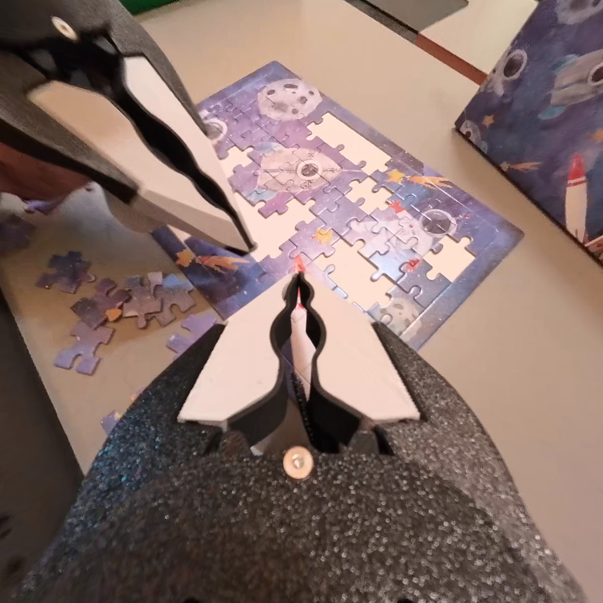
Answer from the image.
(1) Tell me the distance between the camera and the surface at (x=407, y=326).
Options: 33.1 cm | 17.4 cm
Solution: 17.4 cm
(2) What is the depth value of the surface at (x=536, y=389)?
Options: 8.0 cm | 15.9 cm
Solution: 15.9 cm
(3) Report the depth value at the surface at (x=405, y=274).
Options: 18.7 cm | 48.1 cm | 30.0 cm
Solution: 18.7 cm
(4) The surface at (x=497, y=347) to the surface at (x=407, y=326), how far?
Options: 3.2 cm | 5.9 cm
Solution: 5.9 cm
